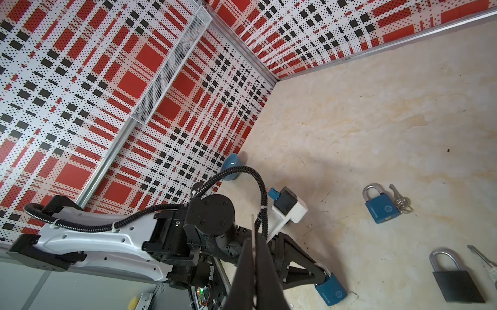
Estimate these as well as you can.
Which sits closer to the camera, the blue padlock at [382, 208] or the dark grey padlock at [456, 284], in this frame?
It's the dark grey padlock.
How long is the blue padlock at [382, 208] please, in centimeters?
I'd put the blue padlock at [382, 208] at 6.4 cm.
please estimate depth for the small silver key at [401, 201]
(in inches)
The depth is 11.1 in.
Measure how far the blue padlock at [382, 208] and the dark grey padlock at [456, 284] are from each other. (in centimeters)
My estimate is 10.5 cm.
